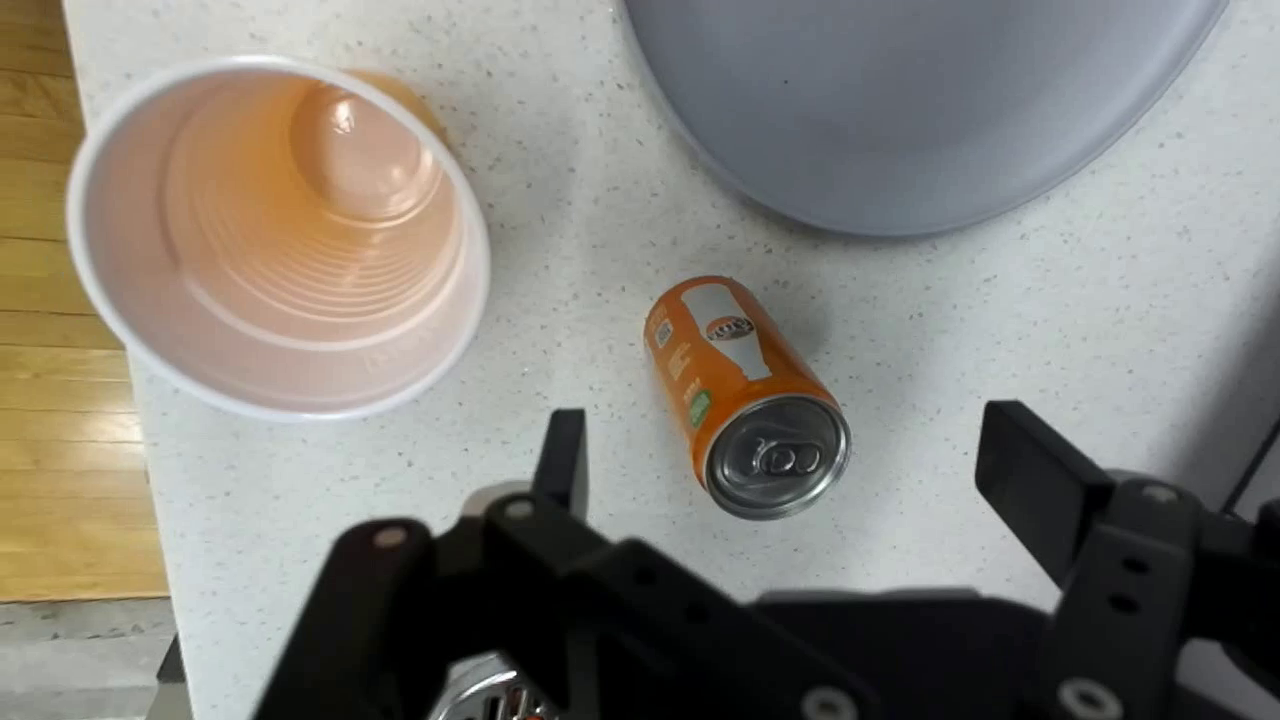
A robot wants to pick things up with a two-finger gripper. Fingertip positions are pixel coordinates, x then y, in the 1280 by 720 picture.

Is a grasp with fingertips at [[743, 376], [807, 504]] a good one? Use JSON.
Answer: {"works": false, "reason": "finger_hits_object"}

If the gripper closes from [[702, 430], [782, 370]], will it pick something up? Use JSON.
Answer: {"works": false, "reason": "too_narrow"}

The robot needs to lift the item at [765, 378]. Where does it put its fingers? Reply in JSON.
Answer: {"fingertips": [[663, 463], [840, 362]]}

